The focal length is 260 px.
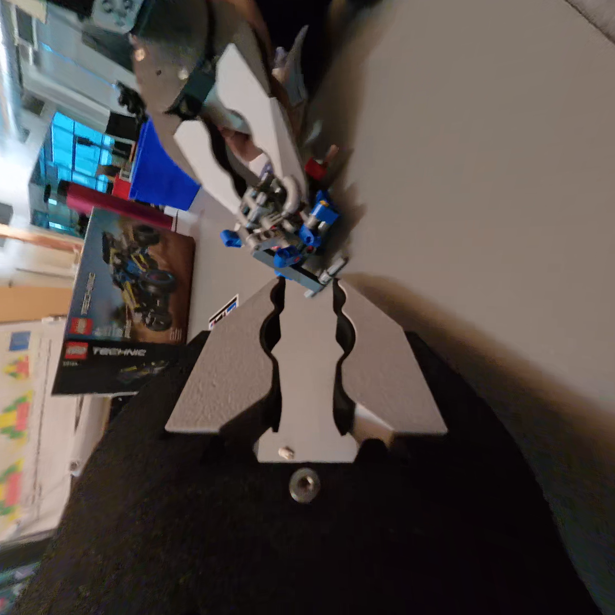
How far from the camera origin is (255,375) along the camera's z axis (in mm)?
78

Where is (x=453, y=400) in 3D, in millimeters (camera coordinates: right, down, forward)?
(40, 26, 71)

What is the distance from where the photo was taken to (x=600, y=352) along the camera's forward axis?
0.079 meters

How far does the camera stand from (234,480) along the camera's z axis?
5.0cm

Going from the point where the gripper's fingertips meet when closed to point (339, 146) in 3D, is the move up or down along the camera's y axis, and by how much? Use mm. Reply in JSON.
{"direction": "up", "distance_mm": 105}

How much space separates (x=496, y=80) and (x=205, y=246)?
38.6 cm

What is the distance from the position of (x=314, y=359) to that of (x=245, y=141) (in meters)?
0.193

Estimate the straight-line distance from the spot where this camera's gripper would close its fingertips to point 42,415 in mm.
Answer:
457

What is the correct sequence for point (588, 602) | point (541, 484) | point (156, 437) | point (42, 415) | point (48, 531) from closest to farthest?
point (588, 602)
point (156, 437)
point (541, 484)
point (48, 531)
point (42, 415)

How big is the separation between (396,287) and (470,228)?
0.041m

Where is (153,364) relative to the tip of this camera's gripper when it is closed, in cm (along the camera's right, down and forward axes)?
(-22.1, 9.7, 21.8)

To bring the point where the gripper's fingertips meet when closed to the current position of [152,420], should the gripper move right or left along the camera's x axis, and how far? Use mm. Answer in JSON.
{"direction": "left", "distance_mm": 39}

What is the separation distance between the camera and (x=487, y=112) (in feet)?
0.380

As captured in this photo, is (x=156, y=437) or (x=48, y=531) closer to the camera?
(x=156, y=437)

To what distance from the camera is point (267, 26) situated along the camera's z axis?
0.664 feet

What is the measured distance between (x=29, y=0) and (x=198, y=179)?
4.034 metres

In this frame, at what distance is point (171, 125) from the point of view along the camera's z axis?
0.605ft

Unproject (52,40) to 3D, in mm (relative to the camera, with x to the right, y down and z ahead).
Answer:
(-4398, -4608, 4453)

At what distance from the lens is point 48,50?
454.2 cm

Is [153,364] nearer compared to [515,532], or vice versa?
[515,532]

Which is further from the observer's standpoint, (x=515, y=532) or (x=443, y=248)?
(x=443, y=248)

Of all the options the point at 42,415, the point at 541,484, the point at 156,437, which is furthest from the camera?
the point at 42,415

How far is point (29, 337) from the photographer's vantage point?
395 millimetres

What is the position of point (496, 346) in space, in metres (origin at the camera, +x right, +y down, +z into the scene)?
(0.072, 0.015, 0.099)

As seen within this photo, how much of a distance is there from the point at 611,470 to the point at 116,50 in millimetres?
6756

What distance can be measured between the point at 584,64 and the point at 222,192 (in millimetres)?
183

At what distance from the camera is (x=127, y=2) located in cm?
15.4
